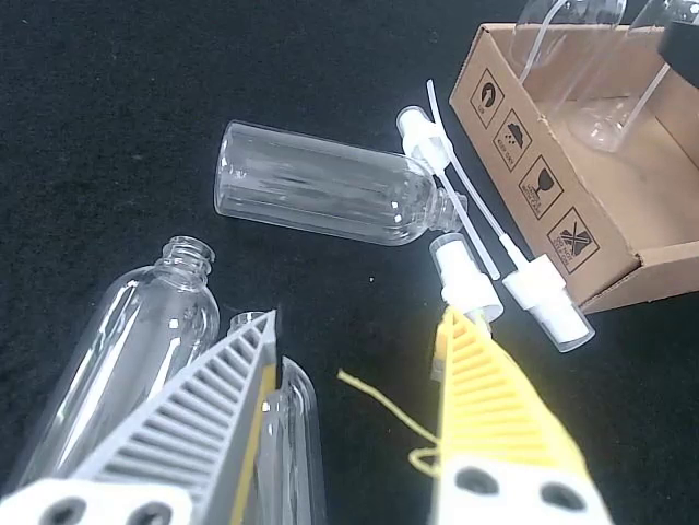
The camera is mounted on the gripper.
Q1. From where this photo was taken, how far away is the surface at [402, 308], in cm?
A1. 22.8cm.

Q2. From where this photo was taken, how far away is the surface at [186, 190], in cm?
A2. 24.4cm.

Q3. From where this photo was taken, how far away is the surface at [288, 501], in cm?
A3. 17.2cm.

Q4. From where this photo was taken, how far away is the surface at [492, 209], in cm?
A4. 27.5cm.

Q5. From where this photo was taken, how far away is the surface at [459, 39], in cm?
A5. 35.7cm.

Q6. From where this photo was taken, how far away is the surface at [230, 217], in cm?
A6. 24.0cm.

